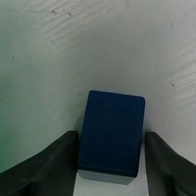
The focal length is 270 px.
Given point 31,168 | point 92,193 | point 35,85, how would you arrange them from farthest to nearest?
1. point 92,193
2. point 35,85
3. point 31,168

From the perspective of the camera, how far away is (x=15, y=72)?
0.470 feet

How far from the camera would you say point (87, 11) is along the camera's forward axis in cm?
12.7

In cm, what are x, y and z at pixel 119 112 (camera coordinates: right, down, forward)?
(1.1, 0.7, 13.6)

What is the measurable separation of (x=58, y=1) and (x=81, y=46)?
0.074 feet

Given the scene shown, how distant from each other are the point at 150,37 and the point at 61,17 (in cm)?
4.2

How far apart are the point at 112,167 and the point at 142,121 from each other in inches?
1.06

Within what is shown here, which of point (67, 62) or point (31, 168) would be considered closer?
point (31, 168)

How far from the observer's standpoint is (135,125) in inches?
5.30

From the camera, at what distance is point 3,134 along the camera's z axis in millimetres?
159

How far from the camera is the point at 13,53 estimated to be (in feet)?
0.457

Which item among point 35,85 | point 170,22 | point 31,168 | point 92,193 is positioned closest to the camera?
point 31,168

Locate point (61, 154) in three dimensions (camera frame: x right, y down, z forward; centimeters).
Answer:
(-1.5, 2.4, 11.7)

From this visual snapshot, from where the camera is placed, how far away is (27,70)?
14.2cm

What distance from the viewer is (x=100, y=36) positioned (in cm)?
13.1

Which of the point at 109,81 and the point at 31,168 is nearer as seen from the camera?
the point at 31,168

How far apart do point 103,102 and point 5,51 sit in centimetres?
5.4

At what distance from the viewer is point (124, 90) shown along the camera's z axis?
14.0 cm

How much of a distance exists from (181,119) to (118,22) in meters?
0.060

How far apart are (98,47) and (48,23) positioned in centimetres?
2.6

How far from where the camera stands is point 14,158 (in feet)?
0.539

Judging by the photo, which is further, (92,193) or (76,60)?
(92,193)

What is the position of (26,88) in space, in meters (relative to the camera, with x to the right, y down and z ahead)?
(-0.037, -0.005, 0.146)
